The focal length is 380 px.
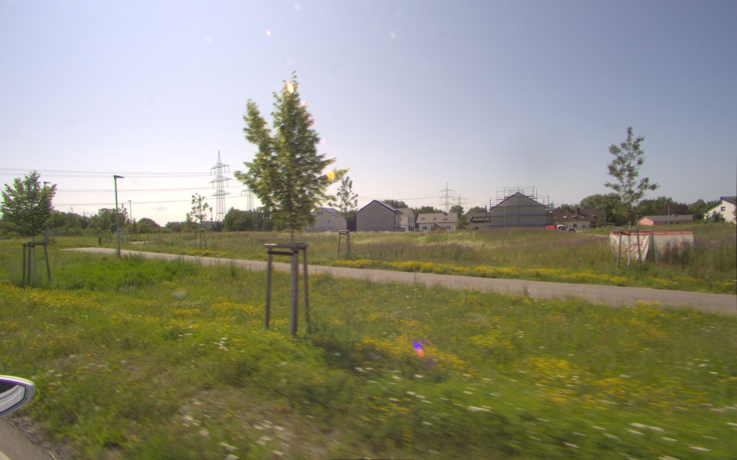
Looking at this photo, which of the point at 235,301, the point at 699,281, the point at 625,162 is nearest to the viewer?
the point at 235,301

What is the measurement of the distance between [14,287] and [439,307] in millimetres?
11029

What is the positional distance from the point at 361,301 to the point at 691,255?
622 inches

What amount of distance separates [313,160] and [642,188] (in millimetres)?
14884

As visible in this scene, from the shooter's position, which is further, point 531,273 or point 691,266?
point 691,266

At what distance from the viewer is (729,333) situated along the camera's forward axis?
748 cm

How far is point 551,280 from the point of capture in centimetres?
1479

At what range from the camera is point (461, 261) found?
22.1 m

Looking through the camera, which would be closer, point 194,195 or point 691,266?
point 691,266

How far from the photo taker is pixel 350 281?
13619 mm

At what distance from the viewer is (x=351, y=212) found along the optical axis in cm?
2273

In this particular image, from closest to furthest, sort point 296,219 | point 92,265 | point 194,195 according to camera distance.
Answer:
point 296,219 → point 92,265 → point 194,195

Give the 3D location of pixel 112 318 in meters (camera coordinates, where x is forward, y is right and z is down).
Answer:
(6.49, -4.42, 1.35)

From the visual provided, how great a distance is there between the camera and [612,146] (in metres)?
14.9

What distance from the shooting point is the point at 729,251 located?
53.7 ft

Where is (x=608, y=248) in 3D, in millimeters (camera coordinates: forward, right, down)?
(19393, 12343, 548)

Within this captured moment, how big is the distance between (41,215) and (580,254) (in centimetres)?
2376

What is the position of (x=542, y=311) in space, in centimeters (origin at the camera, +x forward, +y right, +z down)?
(880, 404, 168)

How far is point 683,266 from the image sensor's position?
16574mm

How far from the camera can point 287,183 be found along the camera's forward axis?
658 centimetres

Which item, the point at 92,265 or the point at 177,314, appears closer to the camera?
the point at 177,314

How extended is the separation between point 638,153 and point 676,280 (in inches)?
196

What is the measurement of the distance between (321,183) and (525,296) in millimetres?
7319
